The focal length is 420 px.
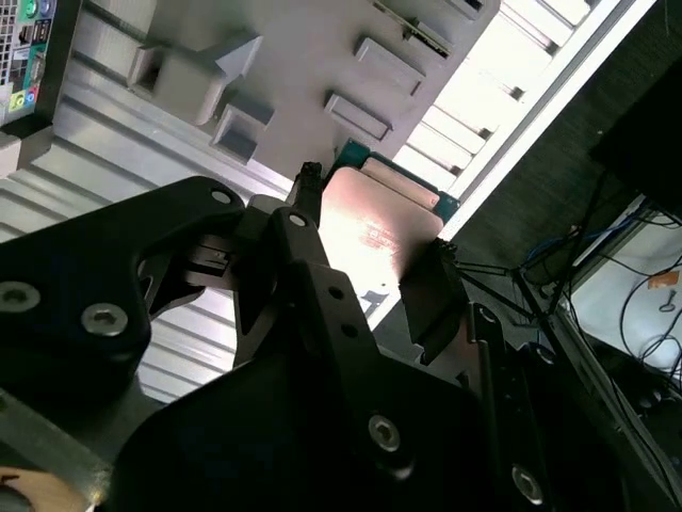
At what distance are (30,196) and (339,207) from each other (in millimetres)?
400

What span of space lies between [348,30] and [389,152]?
0.102 meters

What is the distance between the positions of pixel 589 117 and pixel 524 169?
0.214 meters

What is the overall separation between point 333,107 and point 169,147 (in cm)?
15.3

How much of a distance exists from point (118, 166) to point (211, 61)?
221mm

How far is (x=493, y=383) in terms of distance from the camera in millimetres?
86

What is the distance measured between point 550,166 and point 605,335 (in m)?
0.638

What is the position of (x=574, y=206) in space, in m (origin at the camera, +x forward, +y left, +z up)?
(1.333, -0.749, 0.151)

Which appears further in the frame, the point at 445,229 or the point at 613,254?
the point at 613,254

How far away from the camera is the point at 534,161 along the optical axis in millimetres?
1254

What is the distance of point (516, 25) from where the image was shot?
320 mm

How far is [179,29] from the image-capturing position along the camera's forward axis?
0.318 metres

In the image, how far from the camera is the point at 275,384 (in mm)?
71

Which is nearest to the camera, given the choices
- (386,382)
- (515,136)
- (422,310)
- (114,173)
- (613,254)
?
(386,382)

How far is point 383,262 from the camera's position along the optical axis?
0.152 metres

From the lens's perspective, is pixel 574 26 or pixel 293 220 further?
pixel 574 26

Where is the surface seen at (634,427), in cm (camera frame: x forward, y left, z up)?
(99.7, -70.5, -41.3)

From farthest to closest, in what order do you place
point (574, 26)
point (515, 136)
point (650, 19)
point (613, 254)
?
point (613, 254) → point (650, 19) → point (515, 136) → point (574, 26)

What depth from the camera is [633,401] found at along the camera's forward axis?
5.627ft

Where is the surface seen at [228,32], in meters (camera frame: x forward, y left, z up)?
(0.319, 0.084, 0.168)

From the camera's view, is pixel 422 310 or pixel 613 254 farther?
pixel 613 254

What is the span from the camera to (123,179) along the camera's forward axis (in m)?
0.393

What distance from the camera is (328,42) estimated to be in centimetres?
32.2
